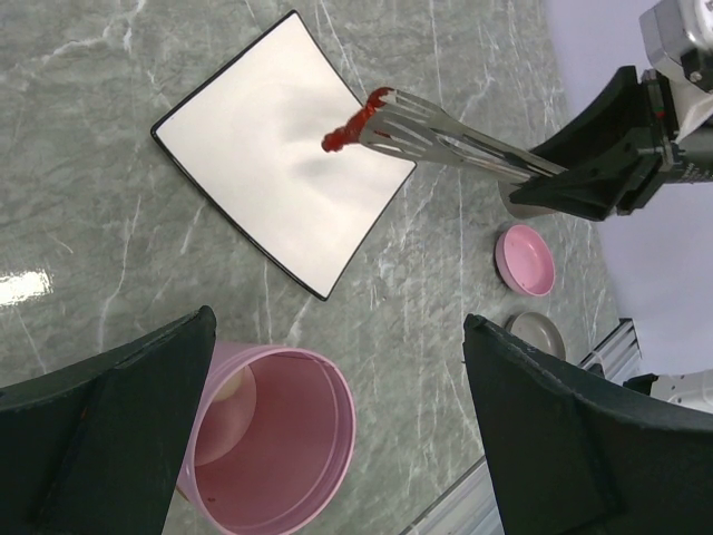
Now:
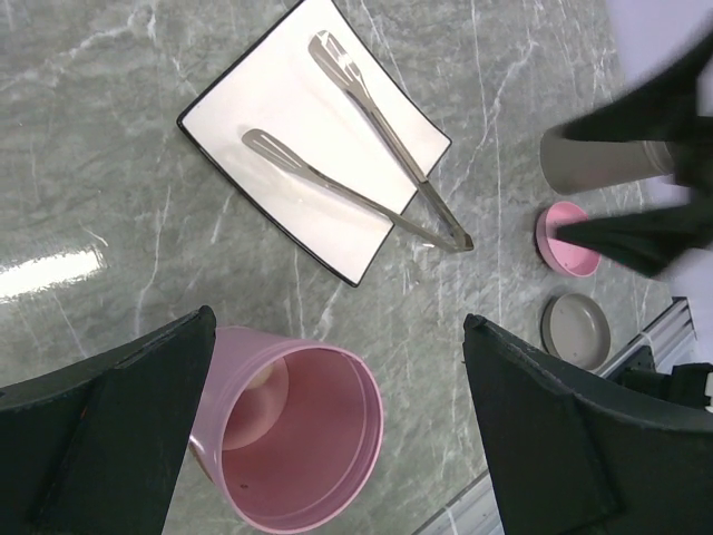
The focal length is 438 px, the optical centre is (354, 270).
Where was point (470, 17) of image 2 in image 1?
[433, 51]
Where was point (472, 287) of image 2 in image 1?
[436, 304]
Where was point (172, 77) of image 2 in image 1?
[146, 89]
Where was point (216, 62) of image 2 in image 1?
[191, 78]
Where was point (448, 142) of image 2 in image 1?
[413, 165]
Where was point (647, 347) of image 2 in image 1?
[599, 365]
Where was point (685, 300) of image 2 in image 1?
[631, 321]
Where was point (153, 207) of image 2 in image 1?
[122, 216]
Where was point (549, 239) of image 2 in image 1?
[508, 259]
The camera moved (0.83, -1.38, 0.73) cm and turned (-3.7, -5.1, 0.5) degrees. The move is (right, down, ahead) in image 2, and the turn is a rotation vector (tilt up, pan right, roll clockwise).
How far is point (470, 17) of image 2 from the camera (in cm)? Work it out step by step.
In image 1: (433, 51)
Lens distortion: small
Without the rotation = (433, 51) rotated by (3.7, 5.1, -0.5) degrees = (476, 8)
Disparity in y = 8 - 17 = -9 px, too small to triangulate
Estimated depth ~ 56.9 cm
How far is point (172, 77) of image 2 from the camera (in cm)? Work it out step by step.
In image 1: (146, 89)
Lens distortion: small
Without the rotation = (146, 89) rotated by (3.7, 5.1, -0.5) degrees = (185, 64)
Disparity in x = 185 - 172 = 13 px
Pixels from centre = 185 - 354 = -169 px
Depth = (focal length * move right - pixels from centre * move ahead) / disparity = (438 * 0.83 - (-169) * 0.73) / 13 = (363.54 - (-123.37)) / 13 = 486.91 / 13 = 37.5 cm
